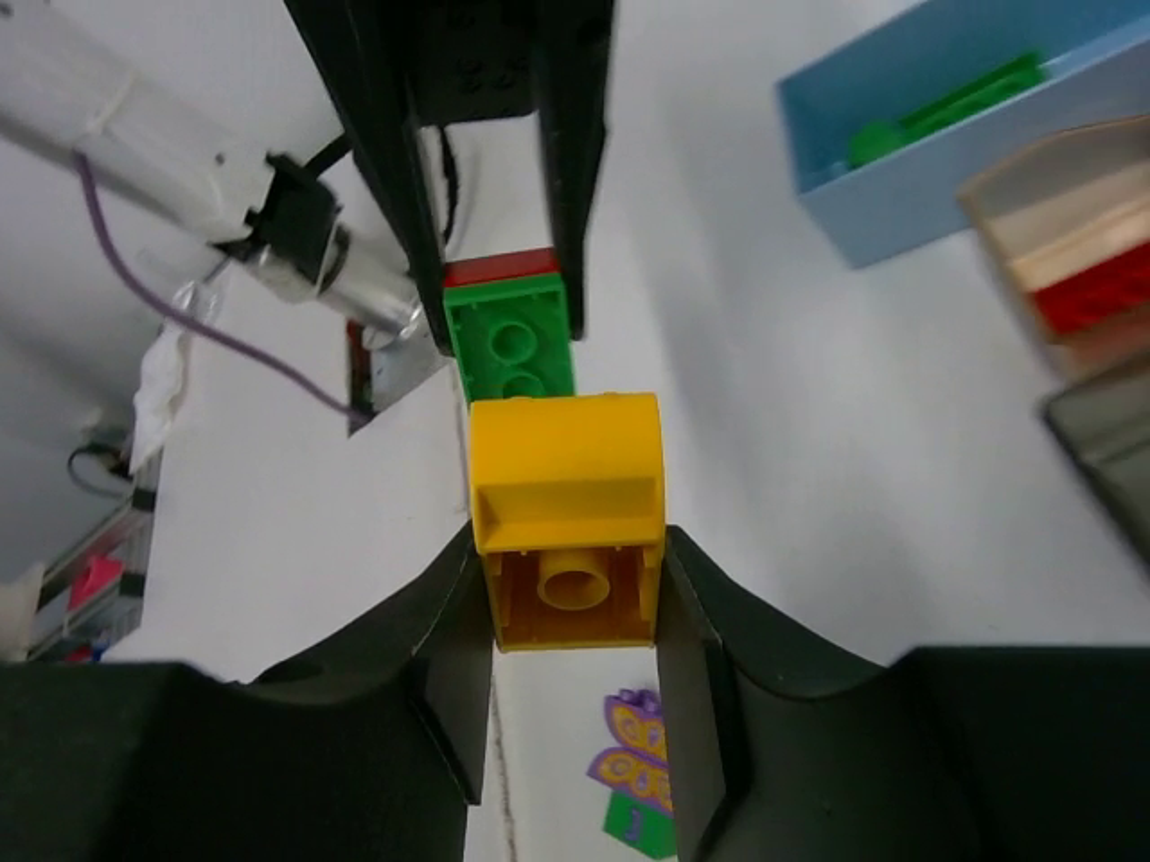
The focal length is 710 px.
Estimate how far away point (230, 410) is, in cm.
78.9
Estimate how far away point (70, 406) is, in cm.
122.6
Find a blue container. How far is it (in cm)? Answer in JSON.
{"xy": [884, 207], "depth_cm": 31.6}
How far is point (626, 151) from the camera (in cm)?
50.5
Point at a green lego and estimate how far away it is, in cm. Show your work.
Pixel: (509, 324)
Edges: (454, 345), (568, 333)
Span in the image = √((568 - 454)² + (345 - 333)²) = 115 px
Physical span ≈ 3.0 cm
Depth = focal length × physical span / span in the image = 710 × 3.0 / 115 = 18.5 cm
